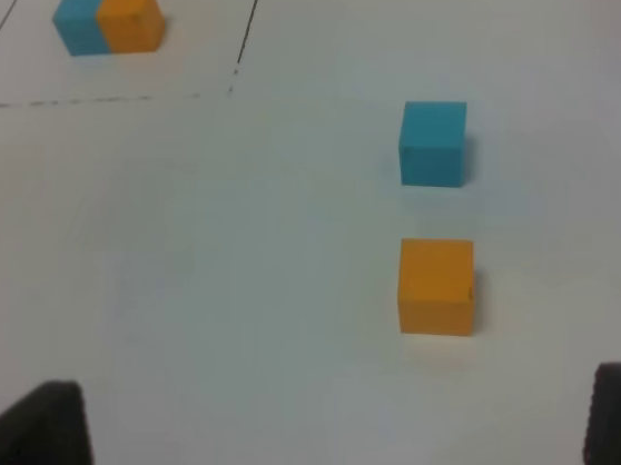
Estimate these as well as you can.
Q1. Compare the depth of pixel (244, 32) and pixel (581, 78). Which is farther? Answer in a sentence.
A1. Between pixel (244, 32) and pixel (581, 78), the greater distance from the camera belongs to pixel (244, 32).

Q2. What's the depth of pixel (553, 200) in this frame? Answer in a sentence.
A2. Seen from the camera, pixel (553, 200) lies at a depth of 0.414 m.

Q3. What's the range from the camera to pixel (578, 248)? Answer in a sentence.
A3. From the viewpoint of this photo, pixel (578, 248) is 0.391 m away.

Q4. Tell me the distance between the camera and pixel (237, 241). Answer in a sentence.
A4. Seen from the camera, pixel (237, 241) lies at a depth of 0.430 m.

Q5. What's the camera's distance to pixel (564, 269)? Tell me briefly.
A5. The photo places pixel (564, 269) at a depth of 0.384 m.

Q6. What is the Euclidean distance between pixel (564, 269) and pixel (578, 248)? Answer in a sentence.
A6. The real-world distance between pixel (564, 269) and pixel (578, 248) is approximately 0.017 m.

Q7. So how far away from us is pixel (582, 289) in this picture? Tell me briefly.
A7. The distance between the lens and pixel (582, 289) is 0.374 m.

